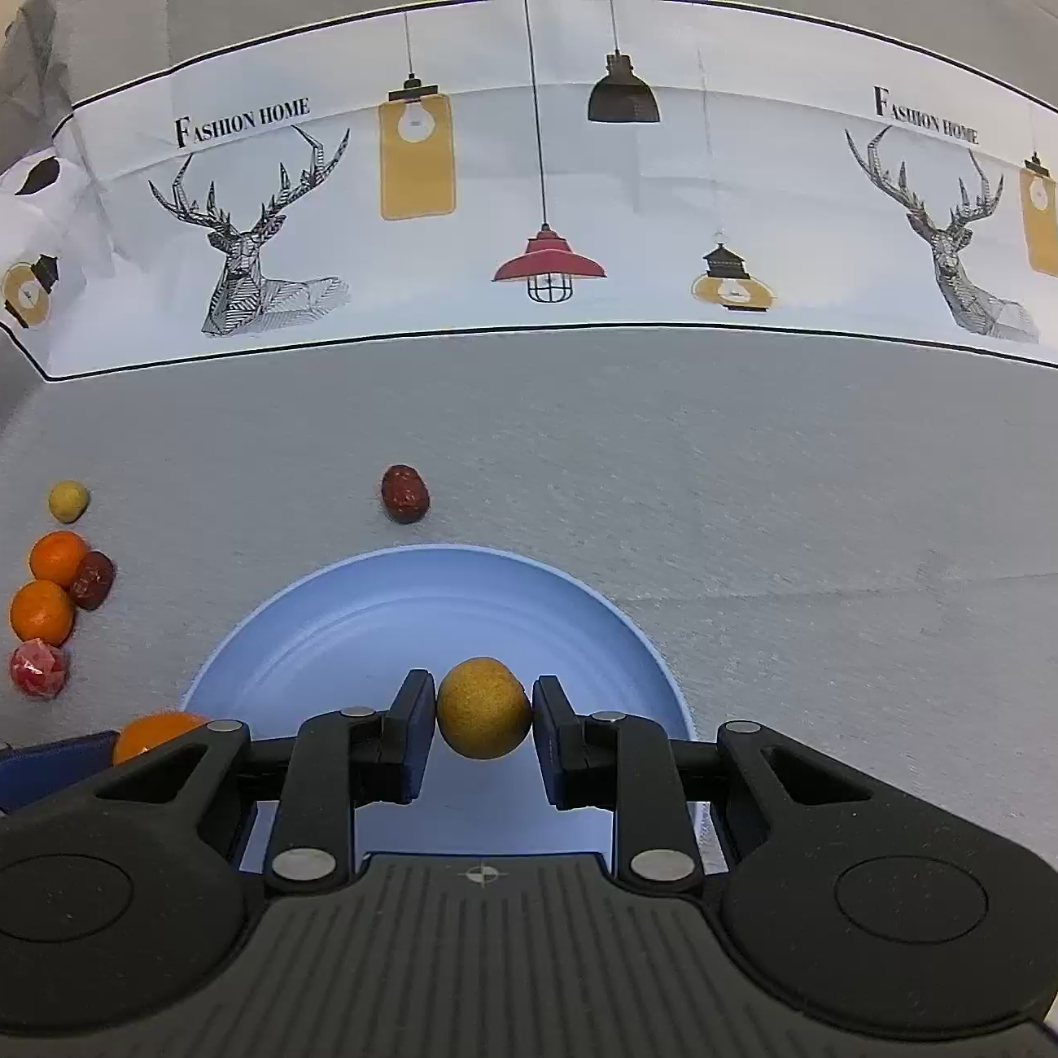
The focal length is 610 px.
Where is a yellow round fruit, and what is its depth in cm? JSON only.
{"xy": [483, 710], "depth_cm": 13.3}
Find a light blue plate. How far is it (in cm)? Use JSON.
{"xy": [338, 640], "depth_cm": 25.1}
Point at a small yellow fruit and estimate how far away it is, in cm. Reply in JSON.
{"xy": [67, 501], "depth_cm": 31.2}
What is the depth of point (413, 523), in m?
0.30
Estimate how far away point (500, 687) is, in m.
0.14
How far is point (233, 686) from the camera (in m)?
0.23
